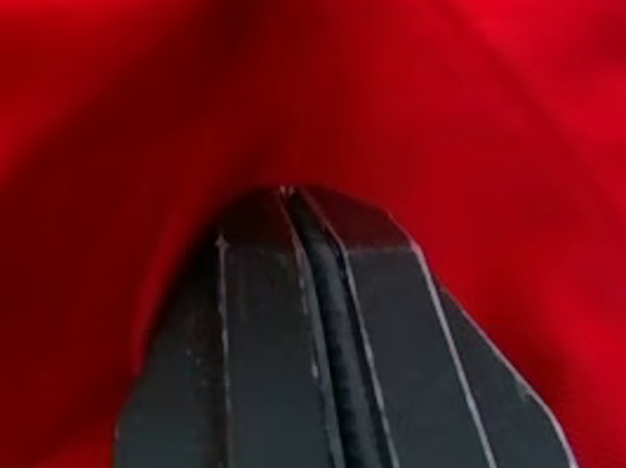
Point [363, 215] is at a depth of 0.081 meters.
From the viewpoint of this photo, point [318, 386] is 0.065 meters away.
The range from the camera to point [563, 17] is 0.121 meters.
